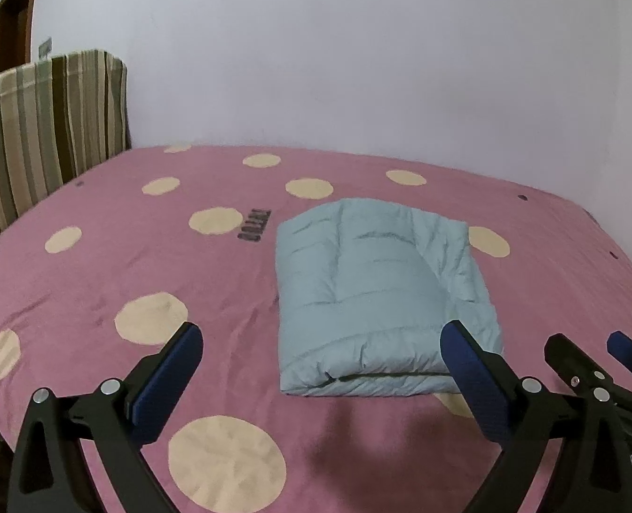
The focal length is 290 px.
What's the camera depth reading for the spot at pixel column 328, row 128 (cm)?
The spot at pixel column 328, row 128 sits about 84.5 cm away.

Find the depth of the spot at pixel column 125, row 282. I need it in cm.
Its depth is about 37.1 cm.

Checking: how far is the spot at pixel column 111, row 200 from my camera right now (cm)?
Approximately 58.9 cm.

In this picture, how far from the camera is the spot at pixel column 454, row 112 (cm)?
I'd say 73.3 cm.

